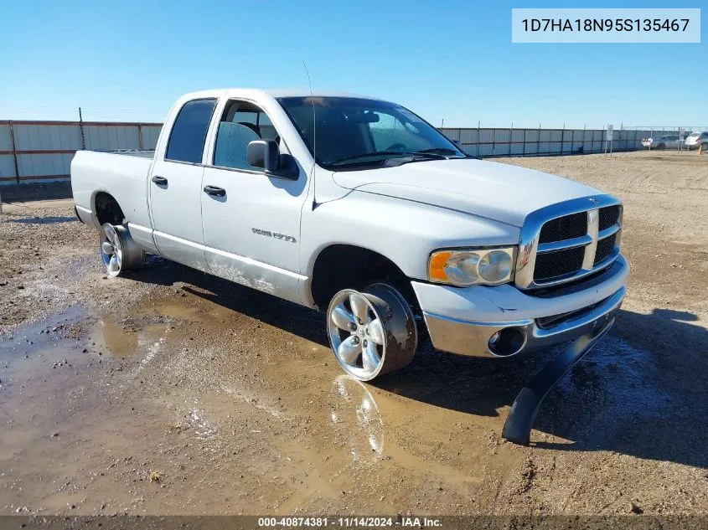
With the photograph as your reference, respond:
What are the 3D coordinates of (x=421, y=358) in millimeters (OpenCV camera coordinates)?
(535, 740, 4691)

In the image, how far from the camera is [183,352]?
4793 mm

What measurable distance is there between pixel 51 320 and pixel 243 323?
180cm

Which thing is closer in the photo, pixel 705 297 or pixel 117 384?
pixel 117 384

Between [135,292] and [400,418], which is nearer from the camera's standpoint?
[400,418]

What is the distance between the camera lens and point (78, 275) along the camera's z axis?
7094 millimetres

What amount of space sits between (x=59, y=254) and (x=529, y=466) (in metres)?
7.29

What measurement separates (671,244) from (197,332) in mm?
7090

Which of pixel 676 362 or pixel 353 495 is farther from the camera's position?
pixel 676 362

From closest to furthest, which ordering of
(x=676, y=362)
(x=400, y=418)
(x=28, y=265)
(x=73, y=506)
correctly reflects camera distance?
(x=73, y=506)
(x=400, y=418)
(x=676, y=362)
(x=28, y=265)

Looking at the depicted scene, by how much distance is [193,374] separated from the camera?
4.38 m

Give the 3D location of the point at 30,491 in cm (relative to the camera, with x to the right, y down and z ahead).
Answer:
(-162, 114, 298)

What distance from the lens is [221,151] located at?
5.01 m

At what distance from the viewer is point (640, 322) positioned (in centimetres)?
543

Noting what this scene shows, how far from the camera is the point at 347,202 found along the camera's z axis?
3.96 m

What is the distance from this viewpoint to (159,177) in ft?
18.3

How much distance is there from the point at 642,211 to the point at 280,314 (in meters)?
9.34

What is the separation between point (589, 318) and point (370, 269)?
1.49 meters

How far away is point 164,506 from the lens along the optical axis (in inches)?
113

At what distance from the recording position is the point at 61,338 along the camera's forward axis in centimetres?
509

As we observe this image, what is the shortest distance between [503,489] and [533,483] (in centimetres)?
17

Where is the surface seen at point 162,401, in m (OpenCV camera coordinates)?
(-1.27, 0.91, 3.95)

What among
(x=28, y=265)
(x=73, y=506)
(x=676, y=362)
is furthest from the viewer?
(x=28, y=265)
